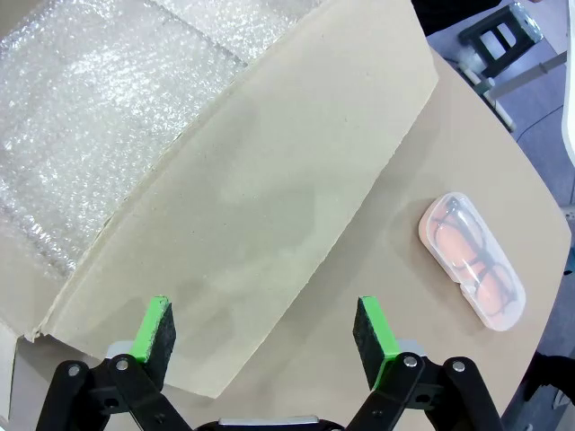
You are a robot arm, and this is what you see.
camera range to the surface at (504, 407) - 303 mm
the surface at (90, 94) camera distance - 215 mm
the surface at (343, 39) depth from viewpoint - 180 mm
